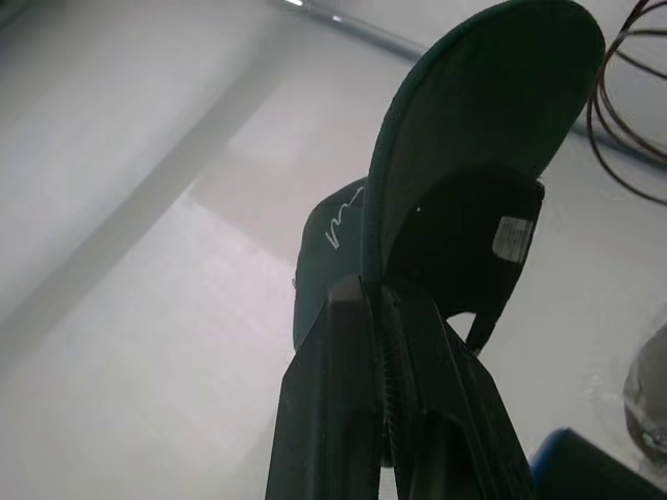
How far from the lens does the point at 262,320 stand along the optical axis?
76.5 cm

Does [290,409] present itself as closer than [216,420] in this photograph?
Yes

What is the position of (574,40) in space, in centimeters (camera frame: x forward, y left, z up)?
(11.9, -7.0, 6.2)

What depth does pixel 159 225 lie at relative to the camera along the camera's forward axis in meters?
0.833

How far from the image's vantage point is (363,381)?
63 millimetres

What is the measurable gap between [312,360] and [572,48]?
0.394ft

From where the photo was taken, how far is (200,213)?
0.838 meters

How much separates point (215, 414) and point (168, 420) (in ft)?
0.287

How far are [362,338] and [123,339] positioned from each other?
2.656 ft

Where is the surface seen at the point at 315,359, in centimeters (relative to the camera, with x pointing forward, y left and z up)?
(7.0, 0.3, -1.8)

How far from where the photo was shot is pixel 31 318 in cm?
79.5

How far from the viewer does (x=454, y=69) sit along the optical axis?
0.099 metres

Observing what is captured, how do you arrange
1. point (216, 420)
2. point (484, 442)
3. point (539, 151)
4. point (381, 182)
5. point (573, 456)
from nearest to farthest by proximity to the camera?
point (484, 442) < point (381, 182) < point (539, 151) < point (573, 456) < point (216, 420)

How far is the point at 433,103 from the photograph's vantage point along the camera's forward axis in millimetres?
100

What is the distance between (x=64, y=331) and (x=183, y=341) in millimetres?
246

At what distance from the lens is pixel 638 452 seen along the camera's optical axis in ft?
1.636

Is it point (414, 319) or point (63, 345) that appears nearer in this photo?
point (414, 319)

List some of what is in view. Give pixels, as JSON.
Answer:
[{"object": "cap", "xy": [468, 156]}]
